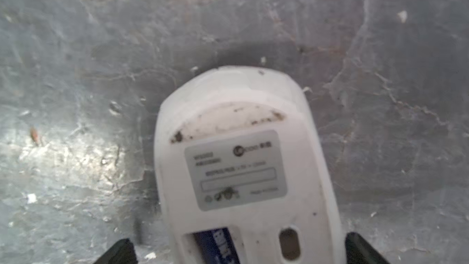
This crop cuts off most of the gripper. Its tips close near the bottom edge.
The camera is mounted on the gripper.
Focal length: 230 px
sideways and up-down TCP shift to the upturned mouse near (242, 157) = Right by 0.2 centimeters, up by 4.8 centimeters
